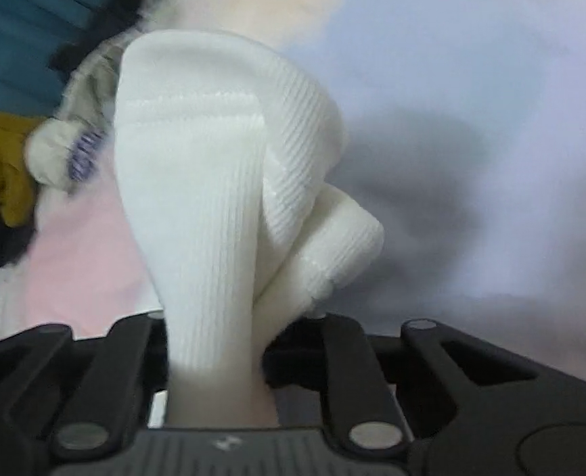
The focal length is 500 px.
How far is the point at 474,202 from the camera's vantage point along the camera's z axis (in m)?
0.19

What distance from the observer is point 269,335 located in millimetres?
101

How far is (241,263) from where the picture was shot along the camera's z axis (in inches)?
3.82

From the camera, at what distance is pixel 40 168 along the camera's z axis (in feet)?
3.12

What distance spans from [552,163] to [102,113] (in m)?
0.95

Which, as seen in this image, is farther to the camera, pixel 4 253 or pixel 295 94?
pixel 4 253

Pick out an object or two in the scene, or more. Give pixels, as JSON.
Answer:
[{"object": "white garment", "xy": [214, 185]}]

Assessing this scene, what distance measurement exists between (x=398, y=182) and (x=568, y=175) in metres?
0.08

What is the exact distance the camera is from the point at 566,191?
157mm

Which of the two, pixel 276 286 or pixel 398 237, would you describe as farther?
pixel 398 237

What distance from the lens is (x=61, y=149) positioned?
932 millimetres

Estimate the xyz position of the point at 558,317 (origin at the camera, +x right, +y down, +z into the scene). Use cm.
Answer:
(8.8, 2.8, 14.9)

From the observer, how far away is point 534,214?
16.6 cm

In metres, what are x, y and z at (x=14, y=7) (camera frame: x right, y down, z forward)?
(-0.837, -0.687, 1.234)

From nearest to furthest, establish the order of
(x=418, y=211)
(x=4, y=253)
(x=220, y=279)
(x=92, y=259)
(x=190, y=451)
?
(x=190, y=451)
(x=220, y=279)
(x=418, y=211)
(x=92, y=259)
(x=4, y=253)

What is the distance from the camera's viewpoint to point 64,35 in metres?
1.33

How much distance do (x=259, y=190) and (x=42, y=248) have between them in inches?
18.86
